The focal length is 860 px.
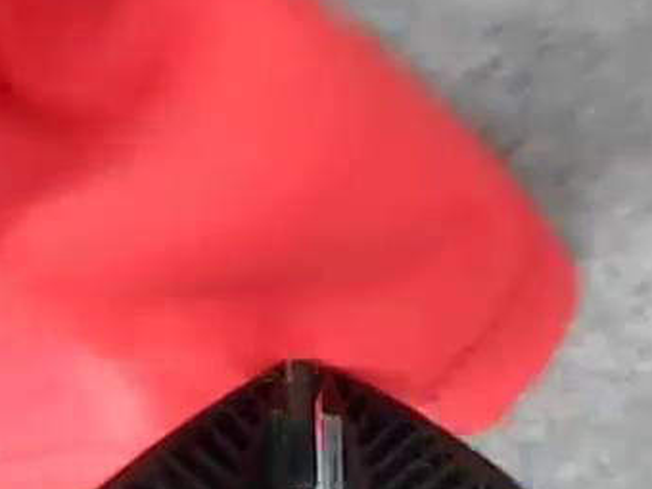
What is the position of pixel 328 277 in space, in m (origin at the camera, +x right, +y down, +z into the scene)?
(0.000, 0.005, 0.136)

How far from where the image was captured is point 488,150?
0.461 ft

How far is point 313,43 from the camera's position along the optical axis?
0.123m

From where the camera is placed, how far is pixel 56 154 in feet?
0.415

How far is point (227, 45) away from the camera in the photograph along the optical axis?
121 millimetres

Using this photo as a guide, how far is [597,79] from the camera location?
0.454 feet

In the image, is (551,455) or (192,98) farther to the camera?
(551,455)

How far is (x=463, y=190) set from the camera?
134 mm

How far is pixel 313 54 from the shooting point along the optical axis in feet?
0.403

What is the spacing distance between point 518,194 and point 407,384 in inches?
1.43

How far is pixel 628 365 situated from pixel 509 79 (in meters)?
0.066

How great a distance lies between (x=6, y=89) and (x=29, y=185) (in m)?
0.014

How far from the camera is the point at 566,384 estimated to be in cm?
17.0

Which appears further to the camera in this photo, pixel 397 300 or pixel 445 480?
pixel 397 300

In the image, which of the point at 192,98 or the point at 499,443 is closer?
the point at 192,98

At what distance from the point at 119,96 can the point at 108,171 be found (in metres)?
0.011

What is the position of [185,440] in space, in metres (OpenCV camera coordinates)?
(-0.017, 0.024, 0.109)

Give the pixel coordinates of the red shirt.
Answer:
(152, 200)
